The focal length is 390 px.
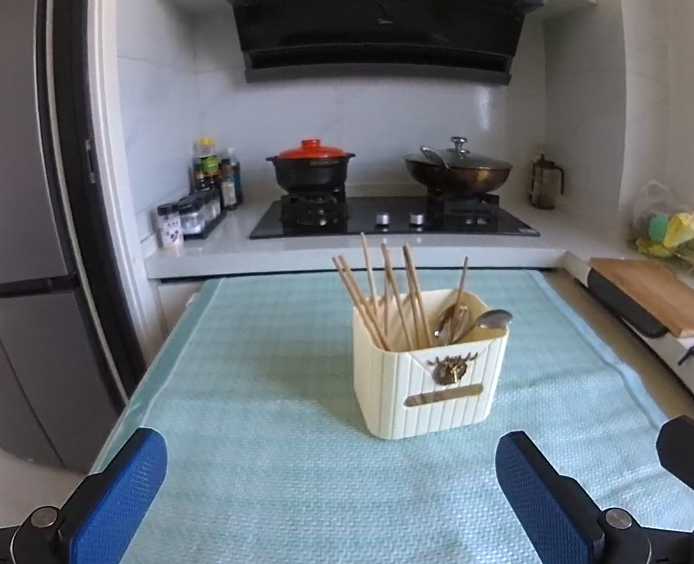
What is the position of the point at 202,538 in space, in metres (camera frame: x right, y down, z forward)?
(-0.140, 0.247, 0.306)

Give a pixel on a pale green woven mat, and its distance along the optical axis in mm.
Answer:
[307,537], 315 mm

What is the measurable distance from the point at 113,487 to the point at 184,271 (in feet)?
2.88

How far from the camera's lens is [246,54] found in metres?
1.08

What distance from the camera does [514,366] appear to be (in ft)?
1.84

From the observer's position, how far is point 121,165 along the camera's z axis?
747mm

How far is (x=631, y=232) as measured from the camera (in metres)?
0.94

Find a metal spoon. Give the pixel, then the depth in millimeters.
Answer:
(489, 321), 441 millimeters

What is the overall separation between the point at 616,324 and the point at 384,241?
1.817 feet

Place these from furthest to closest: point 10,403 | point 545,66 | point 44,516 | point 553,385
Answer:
1. point 545,66
2. point 10,403
3. point 553,385
4. point 44,516

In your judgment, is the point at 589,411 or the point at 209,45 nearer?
the point at 589,411

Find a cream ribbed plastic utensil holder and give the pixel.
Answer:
(431, 381)

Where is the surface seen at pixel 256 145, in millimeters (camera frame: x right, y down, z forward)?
(-314, -491, 1328)

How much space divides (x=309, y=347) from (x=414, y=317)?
19.1 cm

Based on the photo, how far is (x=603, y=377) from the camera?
506 mm

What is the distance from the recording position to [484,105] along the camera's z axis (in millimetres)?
1285

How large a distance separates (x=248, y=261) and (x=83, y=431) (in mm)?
837

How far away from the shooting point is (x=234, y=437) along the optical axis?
43.8cm

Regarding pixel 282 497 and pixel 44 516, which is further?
pixel 282 497

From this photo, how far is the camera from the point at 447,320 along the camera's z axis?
0.51 meters
